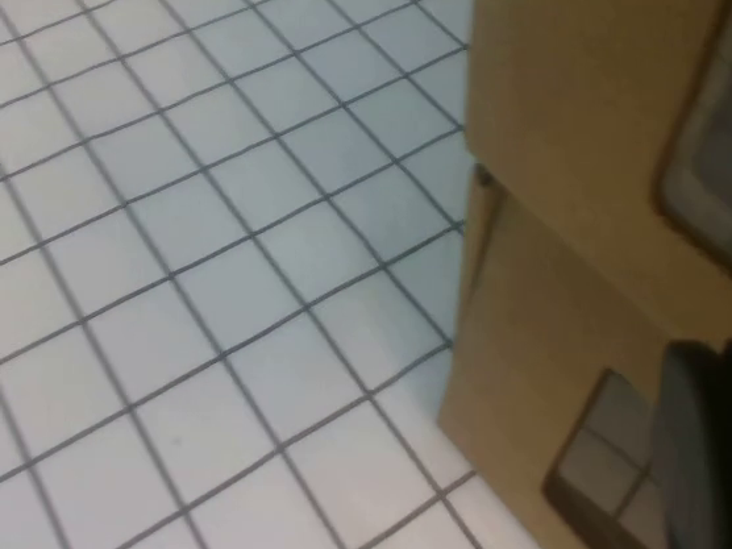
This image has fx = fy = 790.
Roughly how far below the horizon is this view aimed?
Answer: About 56°.
